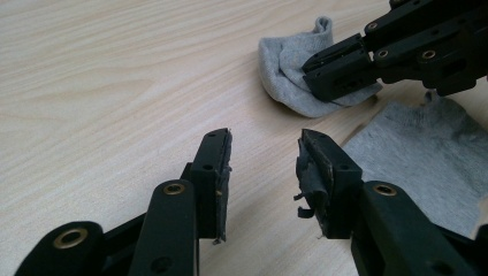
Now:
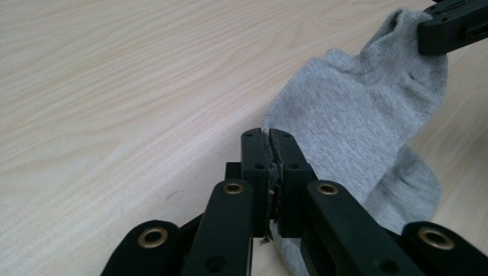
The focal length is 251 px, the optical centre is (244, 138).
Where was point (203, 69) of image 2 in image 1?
[242, 22]
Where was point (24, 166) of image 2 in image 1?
[53, 95]
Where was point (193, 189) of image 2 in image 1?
[236, 134]
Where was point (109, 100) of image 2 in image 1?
[144, 41]
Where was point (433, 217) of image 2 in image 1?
out of view
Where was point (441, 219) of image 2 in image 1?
out of view
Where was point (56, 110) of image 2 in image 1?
[88, 46]
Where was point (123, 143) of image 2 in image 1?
[159, 83]
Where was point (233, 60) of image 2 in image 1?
[273, 16]
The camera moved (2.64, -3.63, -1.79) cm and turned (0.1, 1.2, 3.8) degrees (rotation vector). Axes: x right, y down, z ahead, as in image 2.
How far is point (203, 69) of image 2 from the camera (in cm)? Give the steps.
In image 1: (242, 22)
Lens distortion: small
Without the rotation = (242, 22) rotated by (-0.1, -1.2, -3.8) degrees = (229, 23)
Parallax in y = 23 - 69 = -46 px
Pixels from centre = 23 - 138 = -115 px
Depth = (focal length * move down - pixels from centre * move ahead) / parallax = (251 * (-3.63) - (-115) * (-1.79)) / (-46) = (-911.13 - 205.85) / (-46) = -1116.98 / (-46) = 24.3 cm
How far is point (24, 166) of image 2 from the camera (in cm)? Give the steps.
In image 1: (53, 95)
Lens distortion: small
Without the rotation = (53, 95) rotated by (-0.1, -1.2, -3.8) degrees = (42, 108)
Parallax in y = 108 - 166 = -58 px
Pixels from centre = 108 - 138 = -30 px
Depth = (focal length * move down - pixels from centre * move ahead) / parallax = (251 * (-3.63) - (-30) * (-1.79)) / (-58) = (-911.13 - 53.7) / (-58) = -964.83 / (-58) = 16.6 cm
